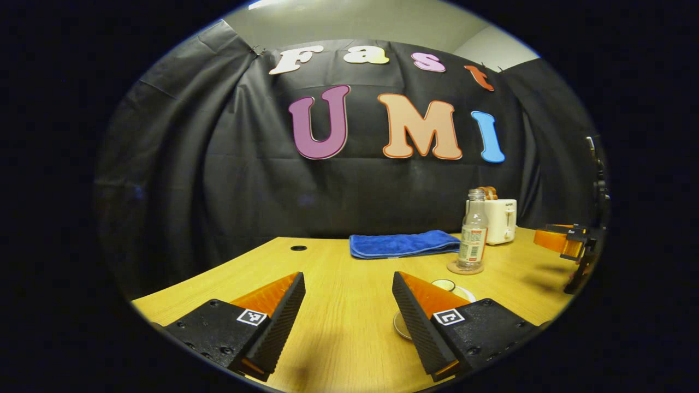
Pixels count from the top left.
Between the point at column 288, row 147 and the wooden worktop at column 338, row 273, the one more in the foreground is the wooden worktop at column 338, row 273.
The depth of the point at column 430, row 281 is 10.6 inches.
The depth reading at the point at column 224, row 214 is 21.6 inches.
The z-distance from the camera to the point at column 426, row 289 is 4.1 inches.
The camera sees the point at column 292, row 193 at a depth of 25.0 inches.
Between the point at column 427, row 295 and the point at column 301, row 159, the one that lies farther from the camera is the point at column 301, row 159.
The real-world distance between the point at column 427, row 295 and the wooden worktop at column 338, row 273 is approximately 10.9 inches.
